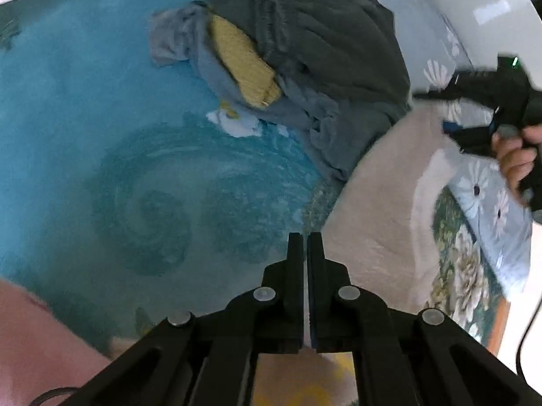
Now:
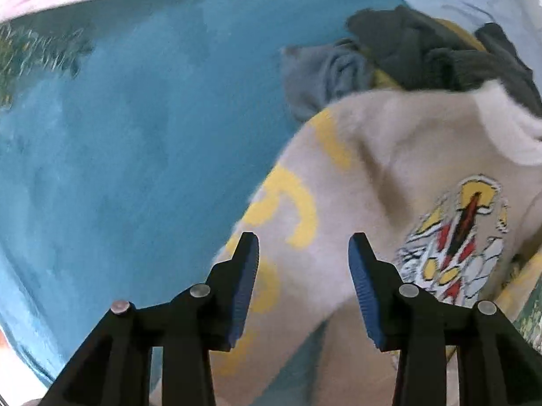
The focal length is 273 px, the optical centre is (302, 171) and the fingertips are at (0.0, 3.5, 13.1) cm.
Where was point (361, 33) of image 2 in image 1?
out of view
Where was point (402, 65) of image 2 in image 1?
[235, 9]
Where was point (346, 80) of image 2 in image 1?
[189, 25]
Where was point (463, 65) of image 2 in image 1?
out of view
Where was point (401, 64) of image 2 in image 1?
[234, 9]
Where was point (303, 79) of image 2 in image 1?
[161, 30]
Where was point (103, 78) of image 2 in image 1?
[27, 50]
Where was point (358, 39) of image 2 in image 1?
out of view
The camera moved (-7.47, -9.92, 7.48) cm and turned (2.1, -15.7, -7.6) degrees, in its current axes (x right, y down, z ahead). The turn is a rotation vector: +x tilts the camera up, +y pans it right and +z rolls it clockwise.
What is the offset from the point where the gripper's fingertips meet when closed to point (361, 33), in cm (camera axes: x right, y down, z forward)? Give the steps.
Same point in image 1: out of view, so can't triangulate
Depth ≈ 24.1 cm
Right of the camera ≈ 5.9 cm
Down from the camera ≈ -13.7 cm
Offset = (right, down, depth) - fingertips = (5.9, -13.7, 24.1) - (0.0, 3.5, 13.1) = (5.9, -17.2, 11.0) cm
Would closing now pinch that exact spot? no
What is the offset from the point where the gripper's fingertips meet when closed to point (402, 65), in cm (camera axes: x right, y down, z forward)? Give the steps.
Same point in image 1: (235, 9)
Lens distortion: too large to triangulate
Depth ≈ 24.7 cm
Right of the camera ≈ 10.1 cm
Down from the camera ≈ -10.7 cm
Offset = (right, down, depth) - fingertips = (10.1, -10.7, 24.7) - (0.0, 3.5, 13.1) = (10.1, -14.2, 11.6) cm
Would closing now pinch that exact spot? no
